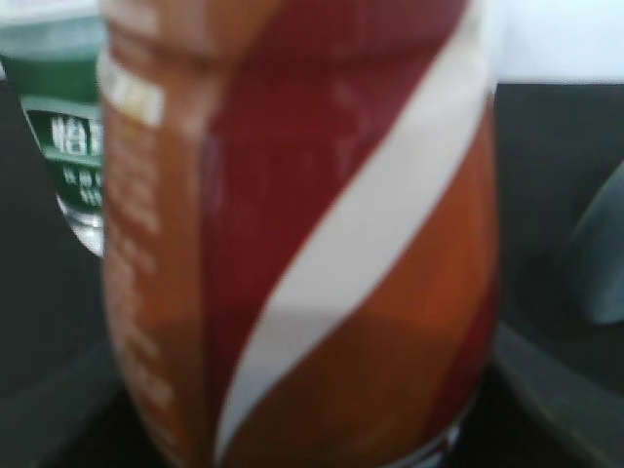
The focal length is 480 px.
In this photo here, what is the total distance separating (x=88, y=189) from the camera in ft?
0.447

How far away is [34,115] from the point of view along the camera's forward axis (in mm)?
126

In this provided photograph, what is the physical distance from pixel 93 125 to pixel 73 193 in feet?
0.089

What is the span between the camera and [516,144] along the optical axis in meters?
0.225

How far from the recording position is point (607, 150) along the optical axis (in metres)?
0.221

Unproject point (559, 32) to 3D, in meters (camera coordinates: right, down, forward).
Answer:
(0.142, -0.106, 0.279)

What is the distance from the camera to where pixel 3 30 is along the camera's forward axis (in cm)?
11.6

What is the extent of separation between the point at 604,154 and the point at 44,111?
22.2 centimetres

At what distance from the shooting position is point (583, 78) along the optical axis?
293 millimetres

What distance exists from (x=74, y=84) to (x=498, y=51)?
0.248 m

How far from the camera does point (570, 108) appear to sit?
0.250 metres

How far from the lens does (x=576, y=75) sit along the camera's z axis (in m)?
0.293

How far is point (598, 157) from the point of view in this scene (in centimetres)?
21.6

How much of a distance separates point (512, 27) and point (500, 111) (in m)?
0.065

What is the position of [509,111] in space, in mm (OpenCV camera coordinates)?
(101, -54, 250)

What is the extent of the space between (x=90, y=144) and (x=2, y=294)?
5.8 centimetres

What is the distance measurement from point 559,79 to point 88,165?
276 millimetres

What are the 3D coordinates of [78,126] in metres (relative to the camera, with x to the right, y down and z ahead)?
(-0.061, -0.023, 0.124)
